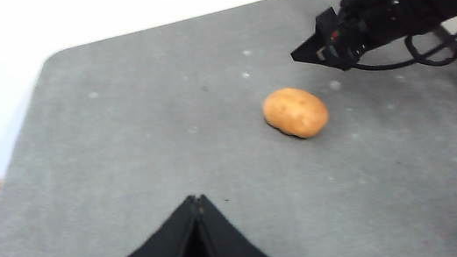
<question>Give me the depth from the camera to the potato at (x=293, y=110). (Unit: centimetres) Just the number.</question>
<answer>52.9</answer>
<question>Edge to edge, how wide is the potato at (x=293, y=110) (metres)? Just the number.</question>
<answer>0.087</answer>
